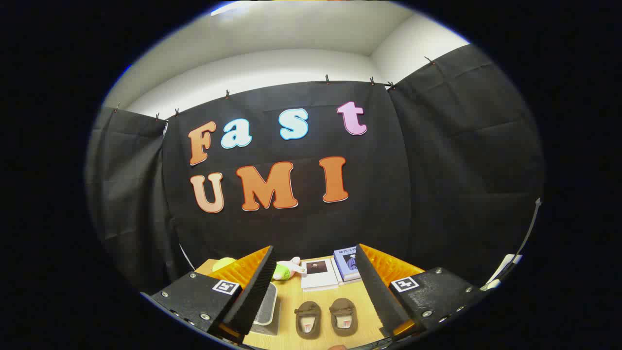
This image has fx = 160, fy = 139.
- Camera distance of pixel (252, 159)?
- Roughly 0.932 metres.
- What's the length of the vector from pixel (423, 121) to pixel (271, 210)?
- Approximately 1.215 metres.
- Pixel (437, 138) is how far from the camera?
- Its depth is about 0.749 metres.
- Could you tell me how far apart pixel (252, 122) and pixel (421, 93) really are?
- About 1.222 metres, straight-line.
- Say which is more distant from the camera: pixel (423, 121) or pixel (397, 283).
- Pixel (423, 121) is more distant.
